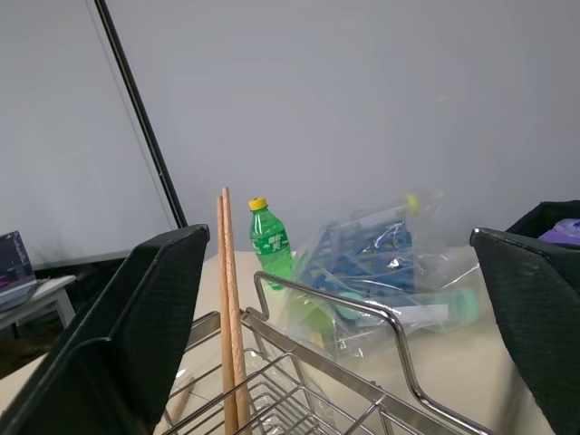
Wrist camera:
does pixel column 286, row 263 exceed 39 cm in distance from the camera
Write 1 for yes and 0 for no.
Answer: 1
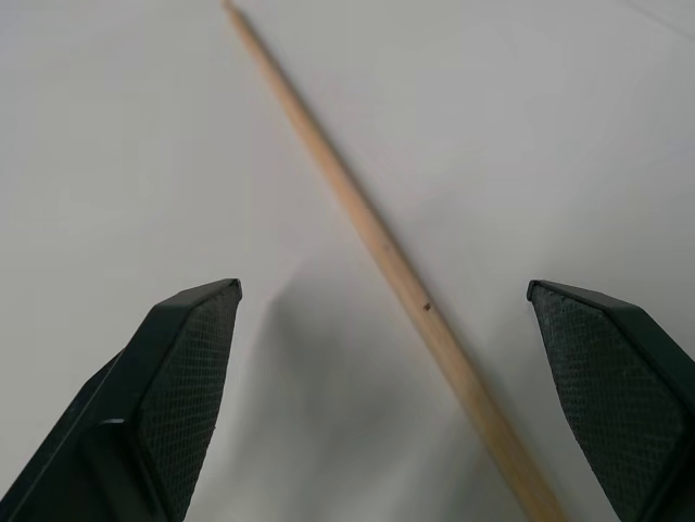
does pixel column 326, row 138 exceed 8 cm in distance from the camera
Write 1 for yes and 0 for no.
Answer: 1
